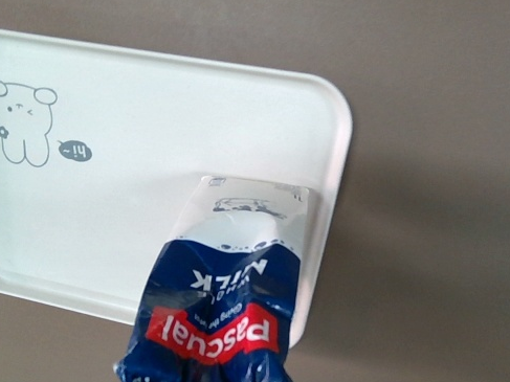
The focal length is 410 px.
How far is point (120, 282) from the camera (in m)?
0.357
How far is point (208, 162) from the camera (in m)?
0.302
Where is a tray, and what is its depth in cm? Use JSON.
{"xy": [84, 143], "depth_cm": 31.6}
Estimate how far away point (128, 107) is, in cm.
29.9
